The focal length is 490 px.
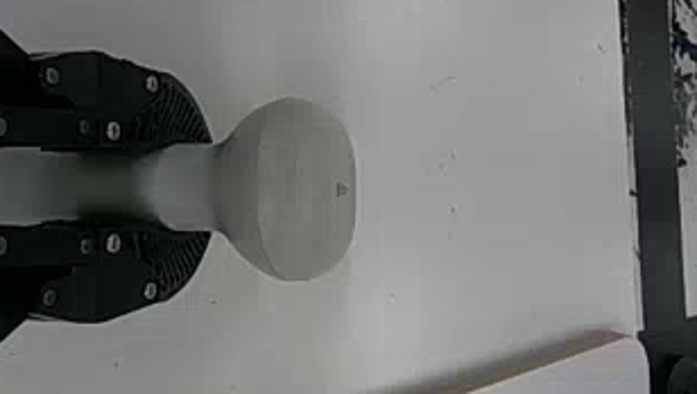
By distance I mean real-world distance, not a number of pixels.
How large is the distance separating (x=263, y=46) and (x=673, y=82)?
224.9cm

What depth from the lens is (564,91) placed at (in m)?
0.393

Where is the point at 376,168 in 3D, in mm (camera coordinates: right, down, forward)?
(17, -17, 295)

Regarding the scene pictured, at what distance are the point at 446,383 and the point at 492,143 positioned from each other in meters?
0.165

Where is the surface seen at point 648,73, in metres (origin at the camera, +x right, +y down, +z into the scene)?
(1.186, -0.489, 1.881)

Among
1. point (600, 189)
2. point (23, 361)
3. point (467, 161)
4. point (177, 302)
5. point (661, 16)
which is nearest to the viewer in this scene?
point (23, 361)

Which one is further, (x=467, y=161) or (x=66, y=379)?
(x=467, y=161)

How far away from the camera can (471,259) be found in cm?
33.1

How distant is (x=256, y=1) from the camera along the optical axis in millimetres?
260

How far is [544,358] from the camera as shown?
359mm

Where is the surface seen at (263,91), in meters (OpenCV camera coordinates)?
(-0.045, -0.056, 0.260)

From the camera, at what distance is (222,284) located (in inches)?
9.66

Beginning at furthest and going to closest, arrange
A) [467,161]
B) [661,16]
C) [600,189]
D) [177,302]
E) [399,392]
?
[661,16]
[600,189]
[467,161]
[399,392]
[177,302]

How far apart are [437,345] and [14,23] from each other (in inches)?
10.96

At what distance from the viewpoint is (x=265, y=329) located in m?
0.256

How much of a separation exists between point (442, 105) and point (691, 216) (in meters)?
2.179

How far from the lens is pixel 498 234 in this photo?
346 mm

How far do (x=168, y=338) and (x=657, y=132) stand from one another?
214.0 cm

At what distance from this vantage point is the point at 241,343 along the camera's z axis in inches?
9.80

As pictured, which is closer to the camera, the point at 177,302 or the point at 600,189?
the point at 177,302

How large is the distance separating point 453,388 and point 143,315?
0.195m

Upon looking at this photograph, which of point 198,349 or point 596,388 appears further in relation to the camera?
point 596,388

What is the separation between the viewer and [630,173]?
1.774 meters
